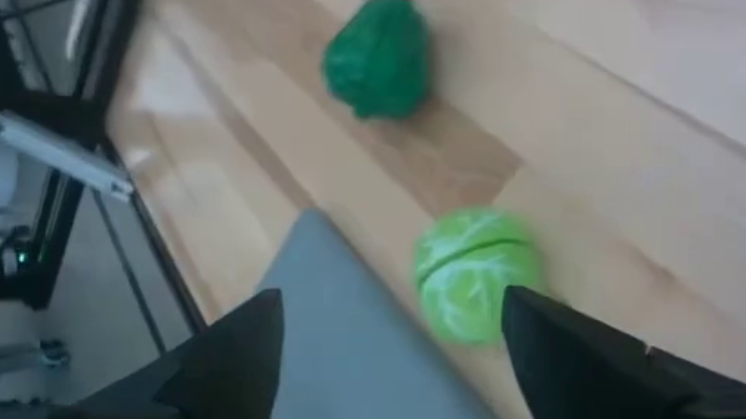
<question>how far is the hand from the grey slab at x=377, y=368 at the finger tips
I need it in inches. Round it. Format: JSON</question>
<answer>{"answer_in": 5}</answer>
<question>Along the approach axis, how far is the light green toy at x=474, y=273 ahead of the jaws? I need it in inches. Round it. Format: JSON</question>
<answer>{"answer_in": 2}</answer>
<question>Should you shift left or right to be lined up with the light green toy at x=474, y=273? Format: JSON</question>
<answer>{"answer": "right"}</answer>
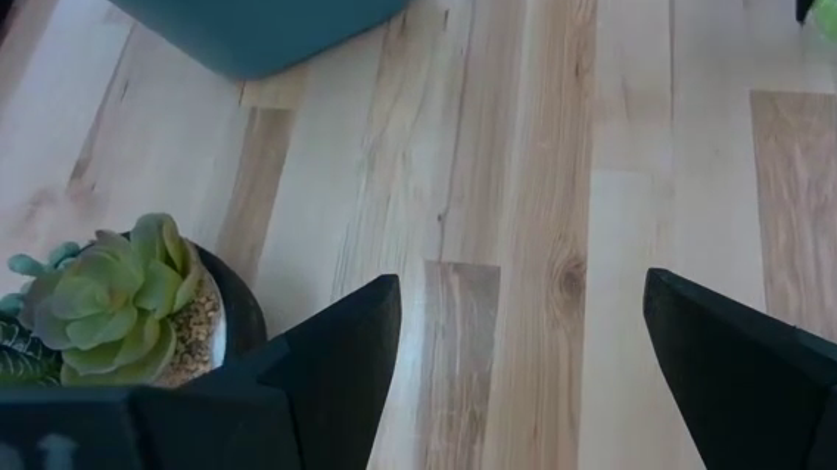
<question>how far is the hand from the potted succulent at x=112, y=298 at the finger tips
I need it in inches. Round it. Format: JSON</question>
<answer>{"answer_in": 6}</answer>
